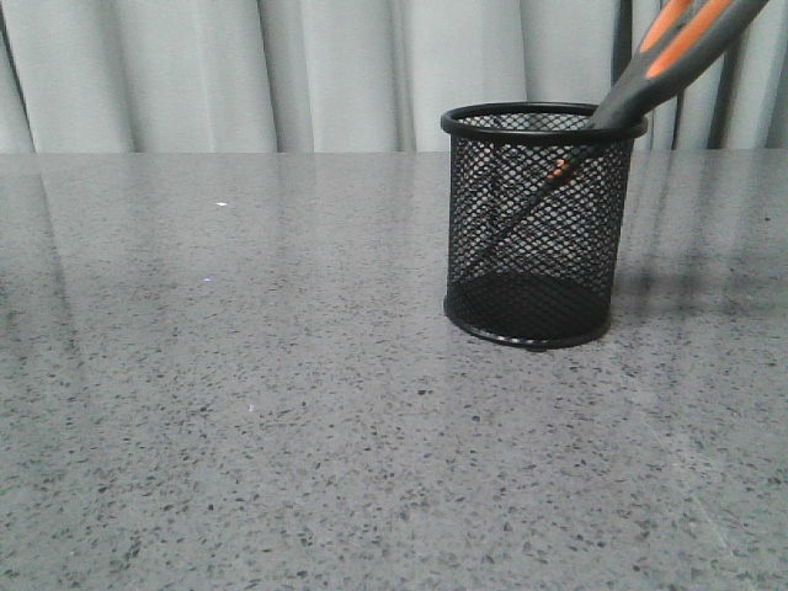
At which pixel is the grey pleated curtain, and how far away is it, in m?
(78, 76), 0.637 m
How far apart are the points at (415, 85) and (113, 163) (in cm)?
34.5
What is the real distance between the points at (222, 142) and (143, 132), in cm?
11.0
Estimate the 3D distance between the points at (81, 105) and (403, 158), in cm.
35.7
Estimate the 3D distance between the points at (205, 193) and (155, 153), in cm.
7.1
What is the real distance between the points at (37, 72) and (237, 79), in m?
0.207
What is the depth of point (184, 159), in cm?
70.9
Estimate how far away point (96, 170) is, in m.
0.678
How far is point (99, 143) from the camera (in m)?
0.668
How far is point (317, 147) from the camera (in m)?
0.681
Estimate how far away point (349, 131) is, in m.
0.665
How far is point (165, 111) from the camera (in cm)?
69.5
